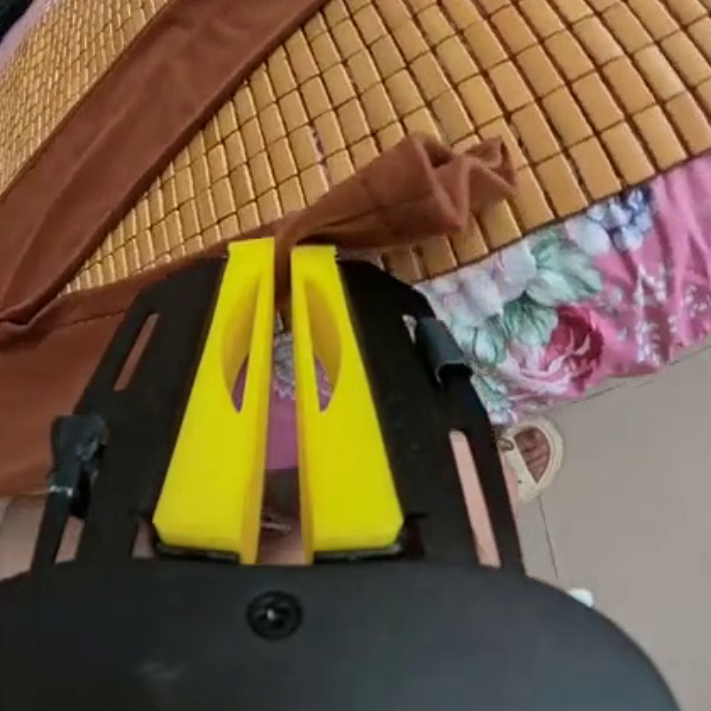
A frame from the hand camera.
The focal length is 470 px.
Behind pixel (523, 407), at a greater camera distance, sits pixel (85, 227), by 15.9cm.
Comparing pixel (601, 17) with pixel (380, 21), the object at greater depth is pixel (380, 21).
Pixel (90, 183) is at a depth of 47.6cm.
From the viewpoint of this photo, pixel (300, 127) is 34.6cm away.
